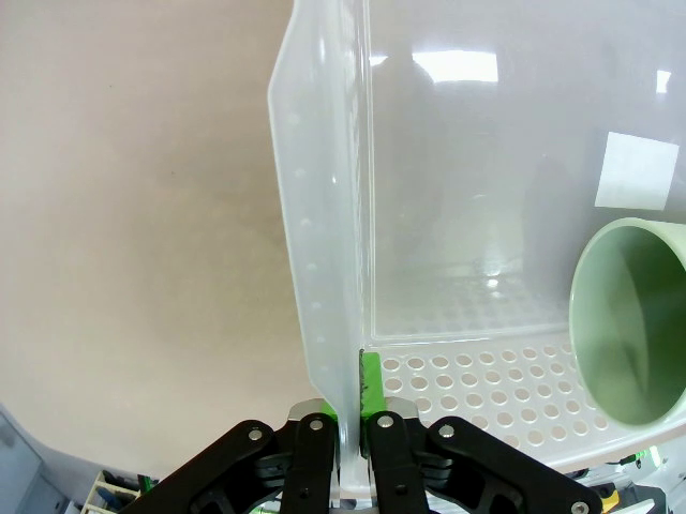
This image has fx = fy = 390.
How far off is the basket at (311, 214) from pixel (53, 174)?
0.178 m.
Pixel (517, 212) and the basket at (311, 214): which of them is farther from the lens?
Pixel (517, 212).
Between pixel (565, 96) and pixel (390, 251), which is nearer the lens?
Pixel (565, 96).
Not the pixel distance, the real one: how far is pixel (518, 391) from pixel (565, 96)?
0.134 m.
